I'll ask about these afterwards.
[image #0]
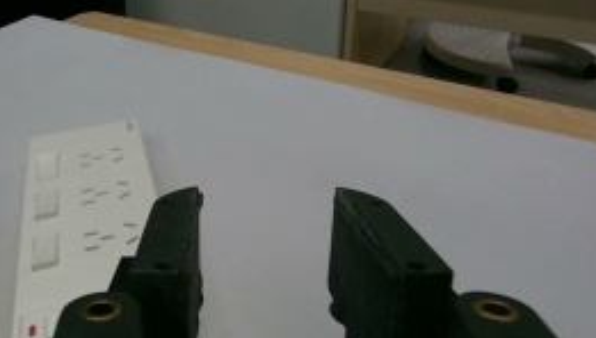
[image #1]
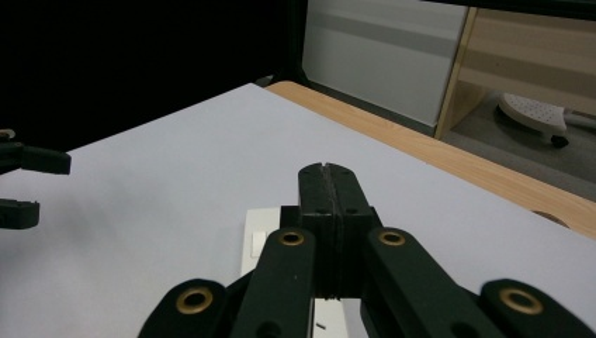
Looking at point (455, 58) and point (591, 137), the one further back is point (591, 137).
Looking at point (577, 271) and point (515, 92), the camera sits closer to point (577, 271).
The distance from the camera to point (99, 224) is 14.0 in.
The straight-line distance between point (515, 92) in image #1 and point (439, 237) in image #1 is 49.2 in.
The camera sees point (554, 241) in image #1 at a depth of 12.5 in.
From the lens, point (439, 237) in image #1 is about 12.8 in away.
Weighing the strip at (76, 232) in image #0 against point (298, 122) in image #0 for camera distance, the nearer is the strip at (76, 232) in image #0.
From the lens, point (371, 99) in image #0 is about 18.7 in away.
